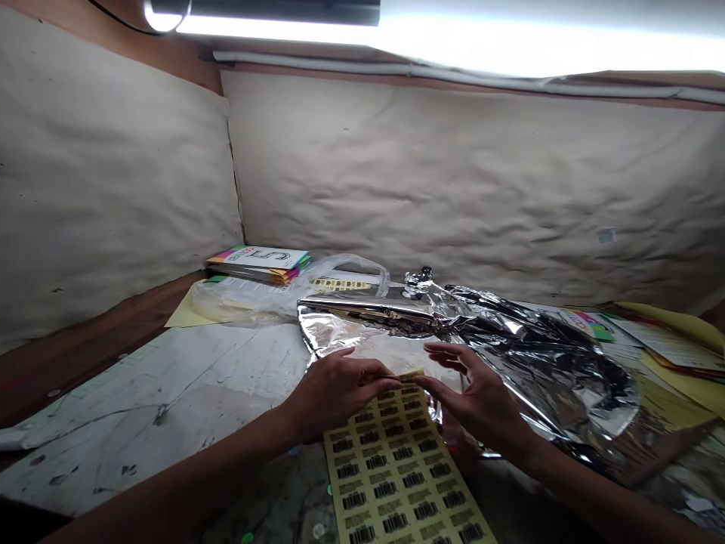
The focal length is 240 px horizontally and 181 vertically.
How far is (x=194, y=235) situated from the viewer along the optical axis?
1.681 feet

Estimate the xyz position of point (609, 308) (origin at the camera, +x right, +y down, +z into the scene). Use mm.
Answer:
(654, 128, 617)

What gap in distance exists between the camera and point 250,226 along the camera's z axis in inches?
26.09

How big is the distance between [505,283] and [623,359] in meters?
0.29

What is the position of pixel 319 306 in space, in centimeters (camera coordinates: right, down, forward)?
(-8.2, 8.7, 45.5)

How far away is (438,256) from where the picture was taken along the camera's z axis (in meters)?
0.61

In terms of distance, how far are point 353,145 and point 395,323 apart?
19.59 inches

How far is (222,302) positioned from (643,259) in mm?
940

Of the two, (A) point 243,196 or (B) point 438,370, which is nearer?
(B) point 438,370

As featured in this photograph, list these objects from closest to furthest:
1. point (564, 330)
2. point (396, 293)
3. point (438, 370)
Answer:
point (438, 370)
point (564, 330)
point (396, 293)

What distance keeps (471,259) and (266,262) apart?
50.2 centimetres

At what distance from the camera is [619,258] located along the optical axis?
531mm

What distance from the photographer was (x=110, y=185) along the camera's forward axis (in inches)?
13.60

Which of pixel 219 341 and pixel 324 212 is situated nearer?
pixel 219 341

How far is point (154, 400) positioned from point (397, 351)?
0.35m

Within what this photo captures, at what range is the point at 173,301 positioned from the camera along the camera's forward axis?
498mm

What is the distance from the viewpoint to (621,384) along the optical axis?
0.37m

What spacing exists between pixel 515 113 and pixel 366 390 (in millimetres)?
607

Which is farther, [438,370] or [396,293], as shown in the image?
[396,293]

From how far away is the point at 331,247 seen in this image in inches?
25.66

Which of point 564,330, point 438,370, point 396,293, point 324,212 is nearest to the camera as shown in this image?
point 438,370

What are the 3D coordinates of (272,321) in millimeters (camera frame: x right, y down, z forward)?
(-176, 128, 464)

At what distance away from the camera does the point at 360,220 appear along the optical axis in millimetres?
582
